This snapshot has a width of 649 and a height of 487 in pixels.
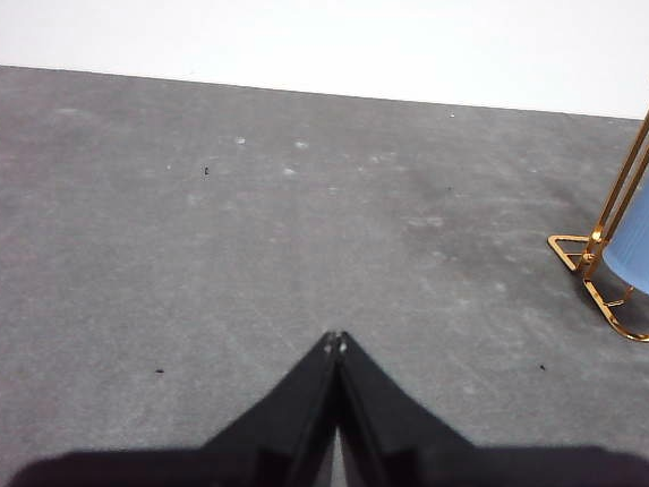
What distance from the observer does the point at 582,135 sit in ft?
2.234

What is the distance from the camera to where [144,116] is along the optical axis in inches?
22.36

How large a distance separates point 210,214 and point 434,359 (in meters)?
0.210

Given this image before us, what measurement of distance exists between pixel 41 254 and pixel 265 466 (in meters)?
0.338

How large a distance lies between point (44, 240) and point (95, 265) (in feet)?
0.158

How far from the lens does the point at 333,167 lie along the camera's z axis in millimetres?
512

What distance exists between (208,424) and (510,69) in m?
0.671

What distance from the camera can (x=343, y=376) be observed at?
10.4cm

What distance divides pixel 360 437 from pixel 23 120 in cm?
55.5

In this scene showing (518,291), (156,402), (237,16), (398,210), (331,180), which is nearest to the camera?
(156,402)

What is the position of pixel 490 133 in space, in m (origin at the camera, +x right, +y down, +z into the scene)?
(0.211, -0.140, 0.651)

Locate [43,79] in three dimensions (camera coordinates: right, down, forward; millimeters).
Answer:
(-339, -198, 633)

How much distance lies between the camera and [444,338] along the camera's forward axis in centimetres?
31.7

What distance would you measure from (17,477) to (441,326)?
292 millimetres

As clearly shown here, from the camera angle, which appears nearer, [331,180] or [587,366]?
[587,366]

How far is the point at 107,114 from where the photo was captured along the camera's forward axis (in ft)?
1.836

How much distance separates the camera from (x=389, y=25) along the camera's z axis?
68.3 centimetres

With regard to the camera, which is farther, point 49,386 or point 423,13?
point 423,13

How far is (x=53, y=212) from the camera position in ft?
1.269

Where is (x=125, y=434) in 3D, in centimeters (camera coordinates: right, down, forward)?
(-9.1, 8.8, 23.9)

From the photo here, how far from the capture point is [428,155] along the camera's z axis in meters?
0.566

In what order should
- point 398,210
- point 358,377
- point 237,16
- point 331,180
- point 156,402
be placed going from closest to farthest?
point 358,377 < point 156,402 < point 398,210 < point 331,180 < point 237,16
